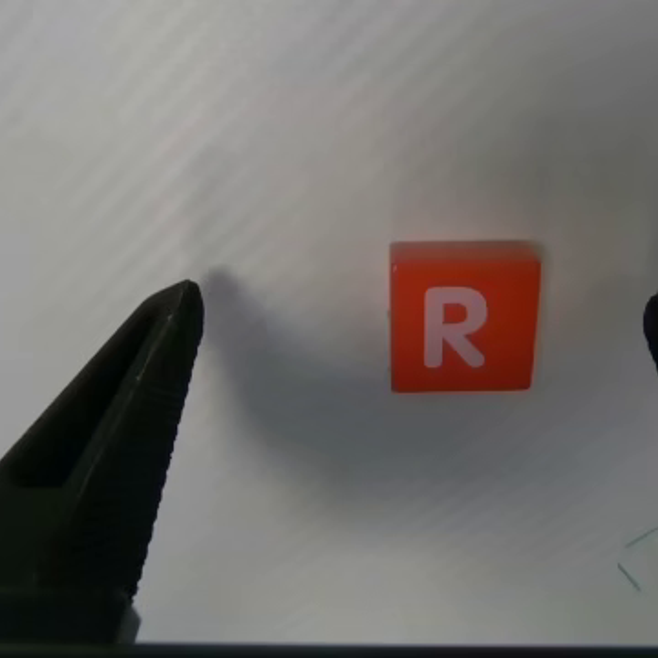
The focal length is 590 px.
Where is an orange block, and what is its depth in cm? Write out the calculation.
Pixel: (466, 284)
Endpoints: (392, 317), (536, 317)
Apparent size = 536 - 392 = 144 px
Real size ≈ 2.9 cm
Depth = focal length * real size / apparent size = 590 * 2.9 / 144 = 11.9 cm
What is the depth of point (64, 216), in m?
0.125
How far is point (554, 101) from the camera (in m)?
0.117
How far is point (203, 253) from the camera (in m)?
0.128
